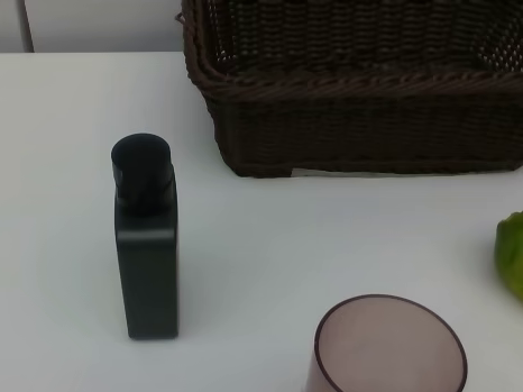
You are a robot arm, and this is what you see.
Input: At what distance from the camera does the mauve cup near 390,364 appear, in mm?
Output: 352 millimeters
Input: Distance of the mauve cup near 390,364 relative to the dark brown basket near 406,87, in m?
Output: 0.193 meters
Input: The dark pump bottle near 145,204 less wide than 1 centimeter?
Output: no
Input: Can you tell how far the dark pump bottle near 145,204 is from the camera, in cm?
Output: 35.0 centimeters
